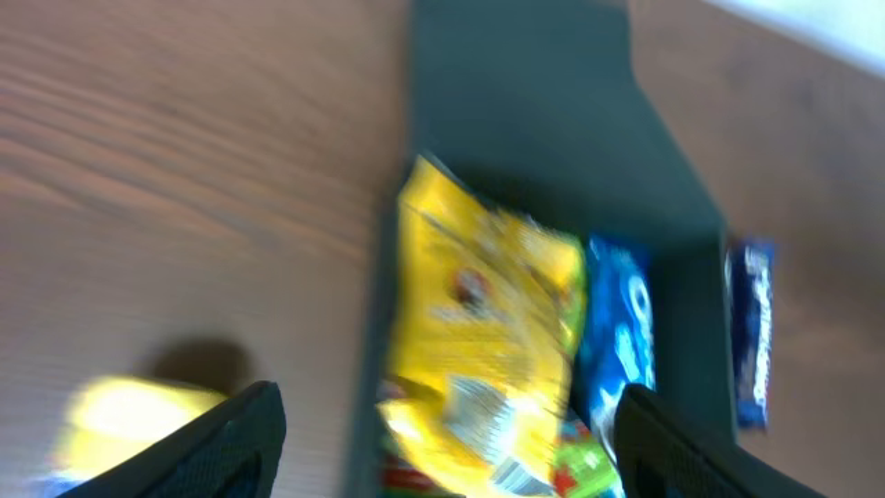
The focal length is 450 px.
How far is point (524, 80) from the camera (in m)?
0.341
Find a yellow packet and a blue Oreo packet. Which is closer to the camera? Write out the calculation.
Yellow packet: pixel (492, 298), depth ≈ 21.1 cm
Blue Oreo packet: pixel (616, 354), depth ≈ 26.6 cm
Compare the depths: 21.1 < 26.6
Answer: yellow packet
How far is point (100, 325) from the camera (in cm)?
23.1
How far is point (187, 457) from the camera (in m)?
0.065
